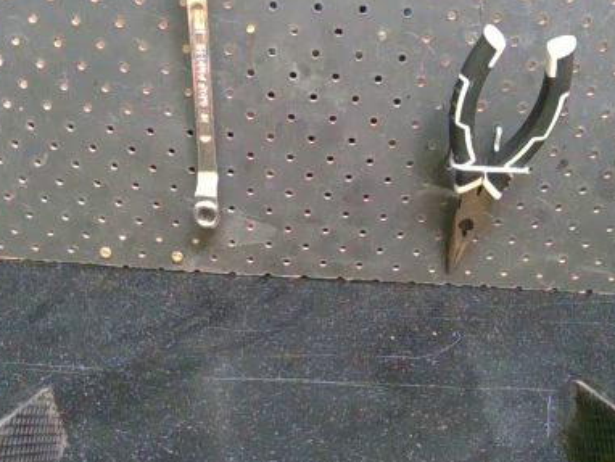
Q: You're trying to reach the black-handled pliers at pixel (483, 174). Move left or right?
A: right
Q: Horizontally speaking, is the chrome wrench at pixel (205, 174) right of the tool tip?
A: no
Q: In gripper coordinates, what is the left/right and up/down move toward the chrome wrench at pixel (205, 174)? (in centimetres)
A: left 7.8 centimetres, then down 5.0 centimetres
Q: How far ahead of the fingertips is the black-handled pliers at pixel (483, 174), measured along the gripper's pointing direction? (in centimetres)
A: about 22.5 centimetres
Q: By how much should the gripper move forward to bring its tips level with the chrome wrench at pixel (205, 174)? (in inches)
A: about 9.7 inches
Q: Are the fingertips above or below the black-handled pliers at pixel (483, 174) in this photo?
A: below
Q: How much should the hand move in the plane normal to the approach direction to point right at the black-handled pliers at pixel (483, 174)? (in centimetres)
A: right 9.5 centimetres, then down 3.8 centimetres
